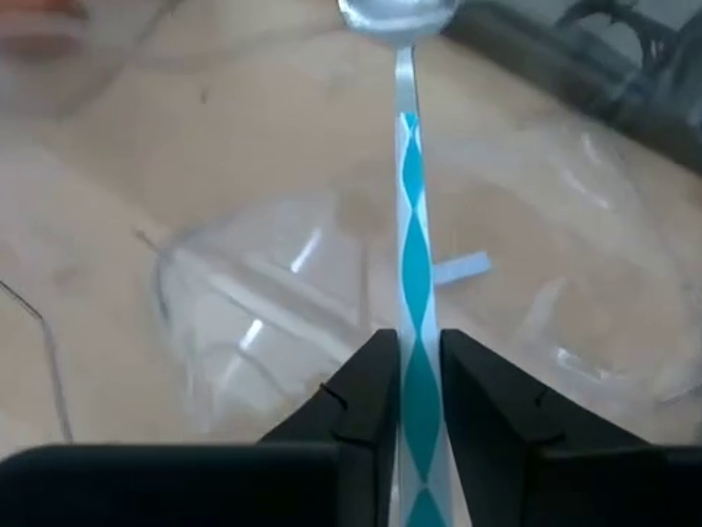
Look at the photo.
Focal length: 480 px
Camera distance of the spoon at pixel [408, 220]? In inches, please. 4.7in
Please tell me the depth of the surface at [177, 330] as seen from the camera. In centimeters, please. 20.0cm
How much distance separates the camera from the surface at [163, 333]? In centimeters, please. 19.9cm
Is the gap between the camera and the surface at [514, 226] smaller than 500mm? yes
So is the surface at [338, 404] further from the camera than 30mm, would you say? yes
